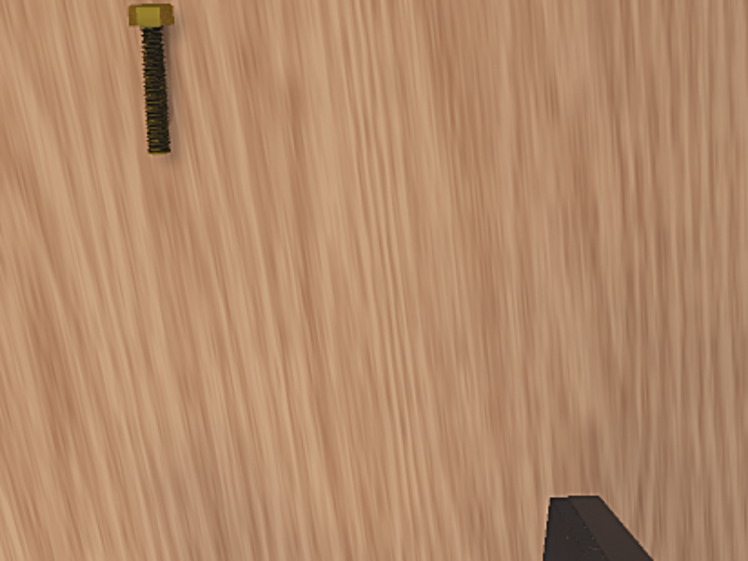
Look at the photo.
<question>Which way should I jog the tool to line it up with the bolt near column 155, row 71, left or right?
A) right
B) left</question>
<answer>B)</answer>
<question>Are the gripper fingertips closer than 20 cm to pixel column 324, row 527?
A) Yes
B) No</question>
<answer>A)</answer>
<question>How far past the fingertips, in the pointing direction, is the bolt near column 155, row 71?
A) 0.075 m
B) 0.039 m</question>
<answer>A)</answer>
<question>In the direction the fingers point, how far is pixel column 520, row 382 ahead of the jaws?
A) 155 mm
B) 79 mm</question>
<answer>B)</answer>
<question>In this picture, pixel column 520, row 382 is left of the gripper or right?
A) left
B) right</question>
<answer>B)</answer>
